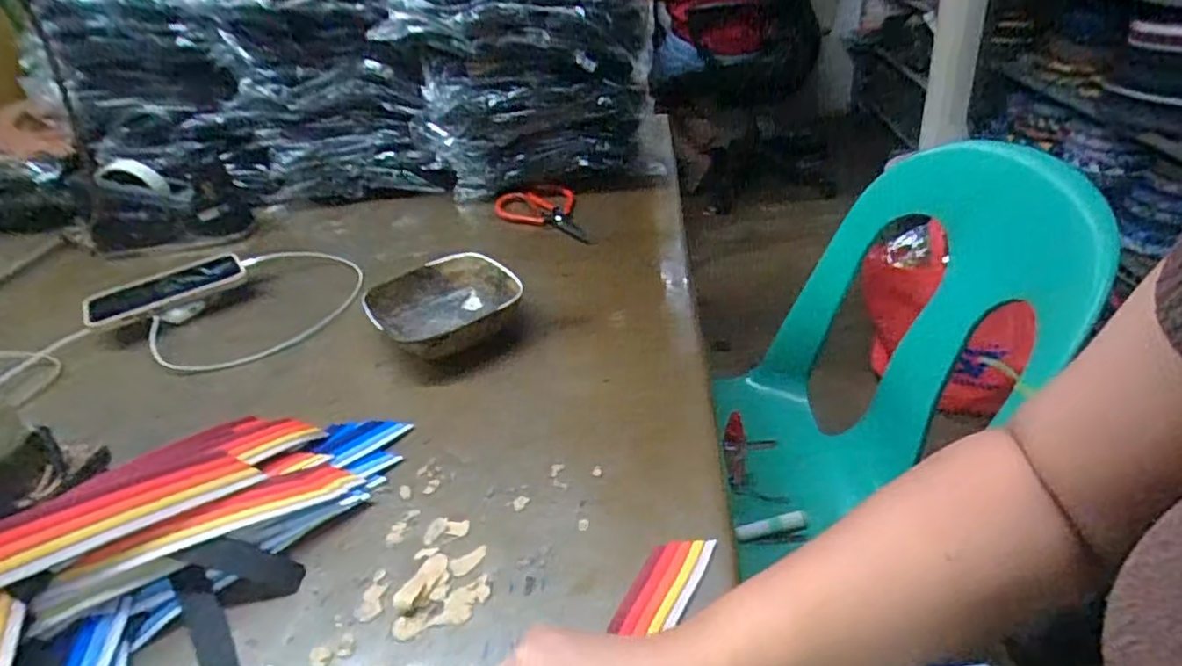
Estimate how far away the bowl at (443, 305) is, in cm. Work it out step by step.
Endpoints: (384, 335), (516, 274)
True span ≈ 13.4 cm
Span in pixels = √((516 - 384)² + (335 - 274)²) = 145 px
Focal length ≈ 630 px
Depth = focal length × true span / span in pixels = 630 × 13.4 / 145 = 58.2 cm
